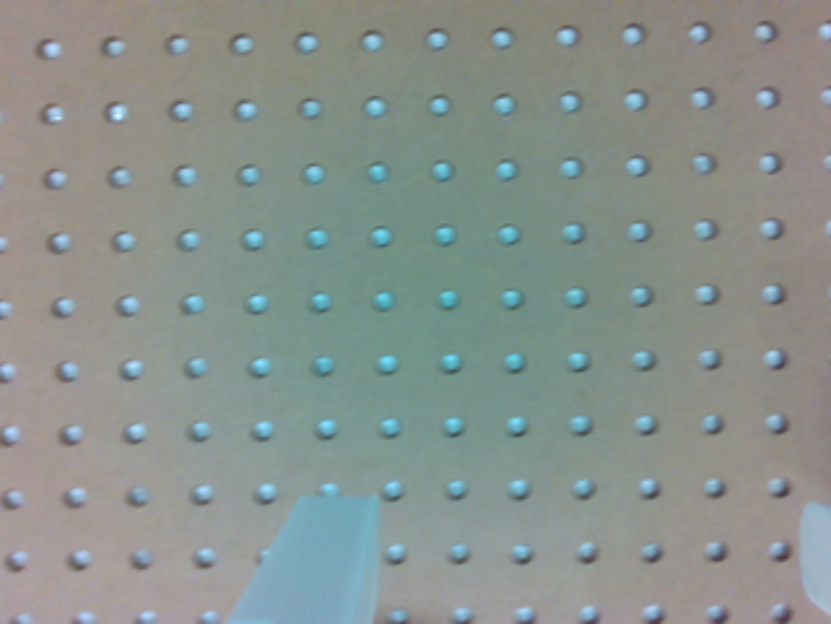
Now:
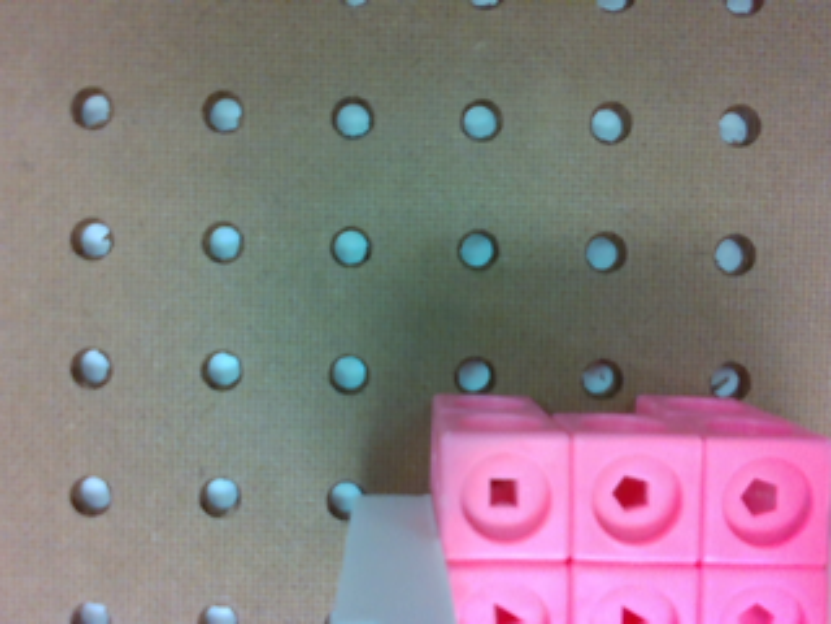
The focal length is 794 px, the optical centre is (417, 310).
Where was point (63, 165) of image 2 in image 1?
[187, 582]
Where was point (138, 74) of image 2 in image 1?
[220, 538]
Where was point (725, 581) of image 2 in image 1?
out of view
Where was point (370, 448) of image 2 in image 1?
out of view
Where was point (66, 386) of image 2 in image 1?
out of view
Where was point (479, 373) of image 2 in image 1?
out of view
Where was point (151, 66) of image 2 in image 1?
[226, 534]
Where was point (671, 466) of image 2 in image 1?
out of view
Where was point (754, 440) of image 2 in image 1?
out of view
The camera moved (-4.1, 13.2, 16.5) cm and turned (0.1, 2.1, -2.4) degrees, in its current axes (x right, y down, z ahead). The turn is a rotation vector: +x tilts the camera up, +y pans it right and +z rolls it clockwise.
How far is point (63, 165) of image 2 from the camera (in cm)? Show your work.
Match in image 1: (187, 582)
Lens distortion: small
Without the rotation = (187, 582) rotated by (-0.1, -2.1, 2.4) degrees = (144, 576)
Disparity in y = 576 − 165 = 411 px
Pixels from centre = 576 − 310 = 266 px
Depth = (focal length × move down − pixels from centre × move ahead) / disparity = (794 × 13.2 − 266 × 16.5) / 411 = (10480.8 − 4389) / 411 = 6091.8 / 411 = 14.8 cm
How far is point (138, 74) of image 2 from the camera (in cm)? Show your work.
Match in image 1: (220, 538)
Lens distortion: small
Without the rotation = (220, 538) rotated by (-0.1, -2.1, 2.4) degrees = (179, 533)
Disparity in y = 533 − 74 = 459 px
Pixels from centre = 533 − 310 = 223 px
Depth = (focal length × move down − pixels from centre × move ahead) / disparity = (794 × 13.2 − 223 × 16.5) / 459 = (10480.8 − 3679.5) / 459 = 6801.3 / 459 = 14.8 cm
